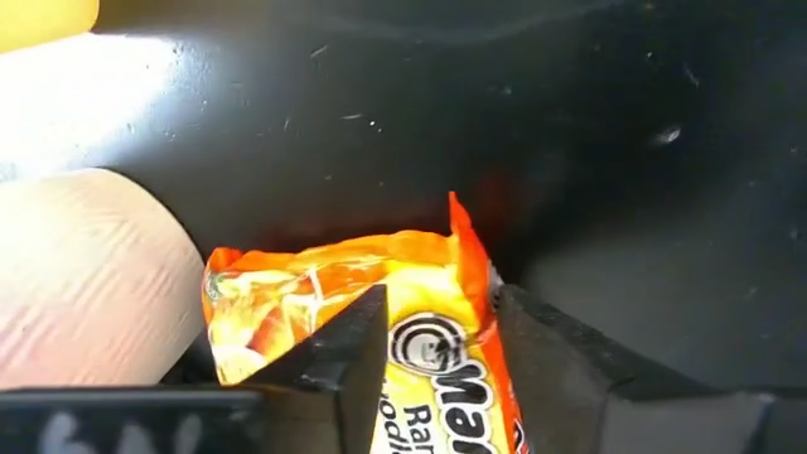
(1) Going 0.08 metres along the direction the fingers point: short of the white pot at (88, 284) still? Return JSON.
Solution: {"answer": false}
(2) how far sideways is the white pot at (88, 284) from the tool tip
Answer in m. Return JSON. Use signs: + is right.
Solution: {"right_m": -0.126}
